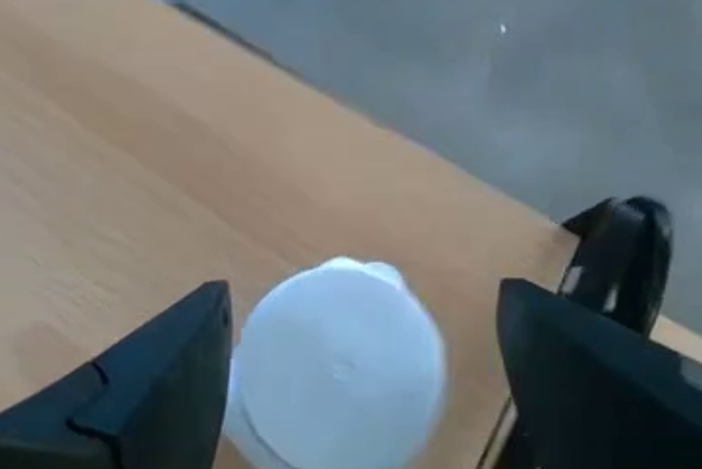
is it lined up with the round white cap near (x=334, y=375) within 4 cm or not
yes
